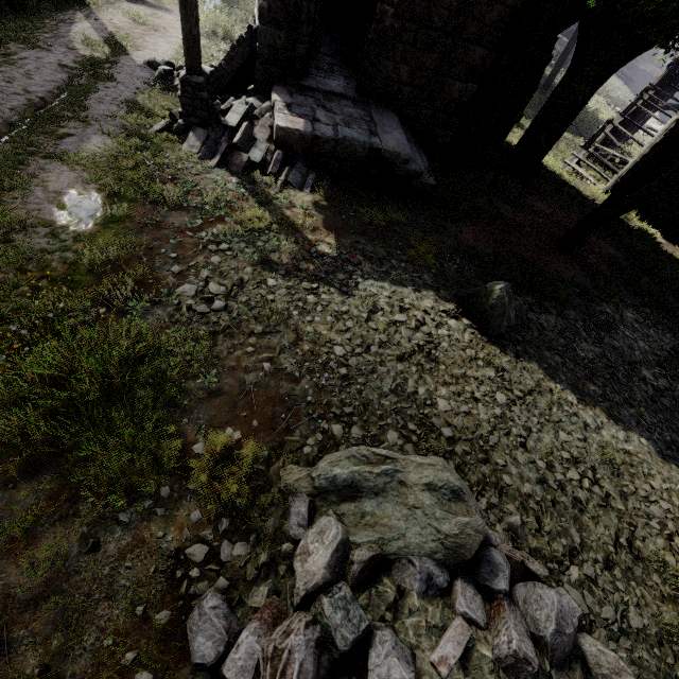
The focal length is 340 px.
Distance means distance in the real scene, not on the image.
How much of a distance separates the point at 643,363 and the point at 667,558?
15.2 ft

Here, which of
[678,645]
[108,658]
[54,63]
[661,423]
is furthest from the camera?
[54,63]

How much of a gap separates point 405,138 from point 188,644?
10476 millimetres

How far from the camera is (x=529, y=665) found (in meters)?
2.96

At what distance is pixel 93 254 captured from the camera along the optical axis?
528 centimetres

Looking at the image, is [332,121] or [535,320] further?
[332,121]

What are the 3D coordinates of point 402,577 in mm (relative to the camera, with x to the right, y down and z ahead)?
(634, 2394, 3412)

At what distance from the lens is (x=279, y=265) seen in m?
6.27

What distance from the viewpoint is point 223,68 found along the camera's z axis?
28.9 feet

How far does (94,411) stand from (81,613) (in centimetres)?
179

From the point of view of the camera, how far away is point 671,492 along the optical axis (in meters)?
5.76

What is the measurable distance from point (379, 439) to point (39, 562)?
366 cm

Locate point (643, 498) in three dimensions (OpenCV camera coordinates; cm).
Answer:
(492, 257, 549)

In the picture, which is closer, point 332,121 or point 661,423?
point 661,423

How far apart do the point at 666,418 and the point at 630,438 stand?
5.10 feet

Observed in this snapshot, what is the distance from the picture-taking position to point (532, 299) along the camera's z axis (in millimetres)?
8070

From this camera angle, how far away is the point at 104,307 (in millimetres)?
4777

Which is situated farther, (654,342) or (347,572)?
(654,342)

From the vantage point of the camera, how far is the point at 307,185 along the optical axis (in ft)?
26.6

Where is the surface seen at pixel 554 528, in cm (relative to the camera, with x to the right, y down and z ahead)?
(294, 259, 465)

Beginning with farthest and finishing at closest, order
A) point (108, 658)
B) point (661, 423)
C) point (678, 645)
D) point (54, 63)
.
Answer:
1. point (54, 63)
2. point (661, 423)
3. point (678, 645)
4. point (108, 658)

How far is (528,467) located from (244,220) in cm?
658

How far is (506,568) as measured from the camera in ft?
11.7
